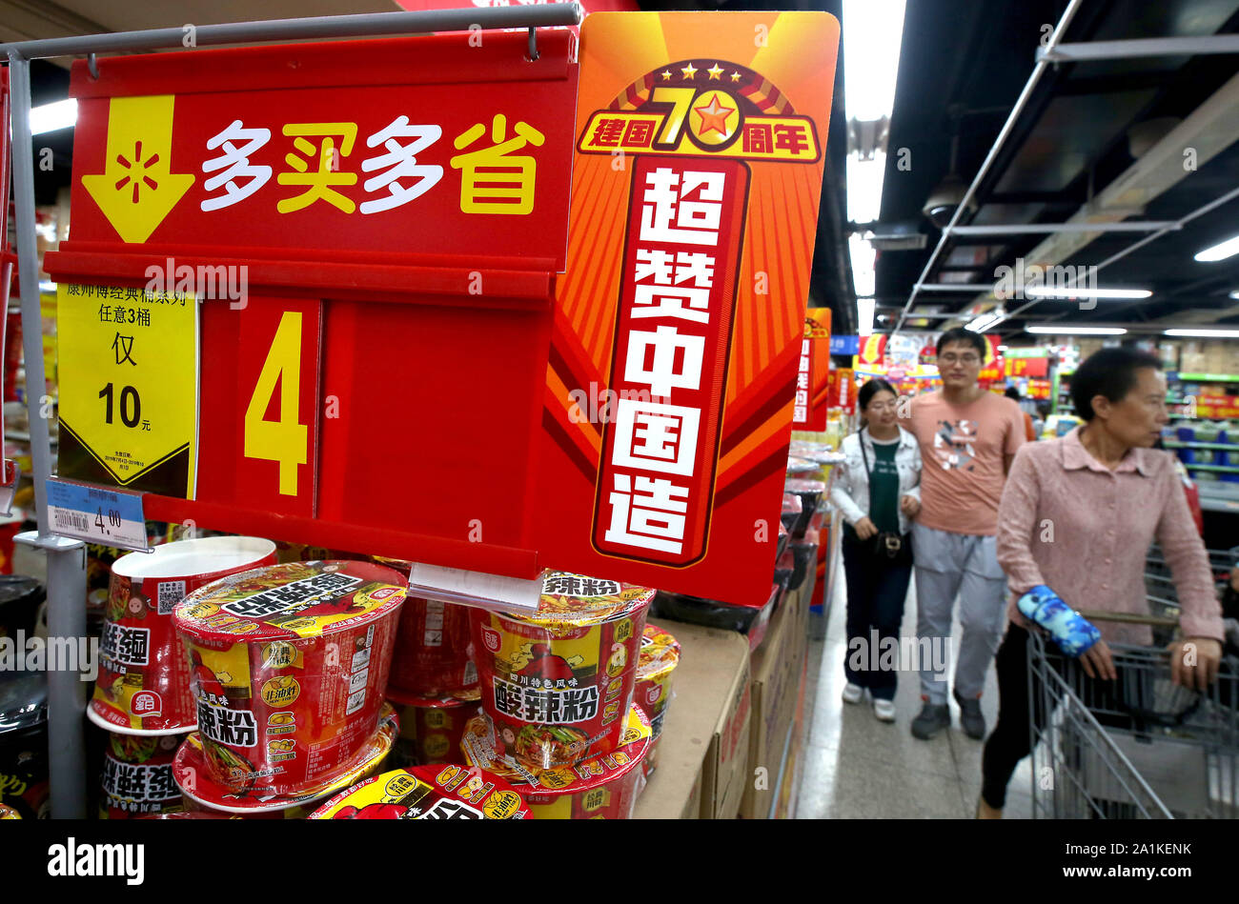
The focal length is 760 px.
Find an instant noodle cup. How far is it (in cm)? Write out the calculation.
Position in the image: (289, 670)
Edges: (232, 792), (341, 561)
Size in pixels = sqrt((341 - 232)**2 + (792 - 561)**2) = 255 px
Actual size ~ 14.3 cm
Distance from the camera = focal length * actual size / size in pixels = 760 * 14.3 / 255 = 42.6 cm
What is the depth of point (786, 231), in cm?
34.3
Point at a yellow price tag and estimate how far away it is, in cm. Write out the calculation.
Position in the image: (128, 387)
Edges: (115, 288), (140, 488)
Size in pixels = sqrt((140 - 115)**2 + (488 - 288)**2) = 202 px
Actual size ~ 11.6 cm
Distance from the camera = focal length * actual size / size in pixels = 760 * 11.6 / 202 = 43.6 cm
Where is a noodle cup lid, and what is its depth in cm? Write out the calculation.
Position in the image: (289, 602)
Edges: (174, 617), (403, 587)
Size in pixels = sqrt((403 - 174)**2 + (617 - 587)**2) = 231 px
Actual size ~ 13.8 cm
Distance from the camera = focal length * actual size / size in pixels = 760 * 13.8 / 231 = 45.4 cm
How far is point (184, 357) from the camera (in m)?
0.426
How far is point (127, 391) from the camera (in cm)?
43.8
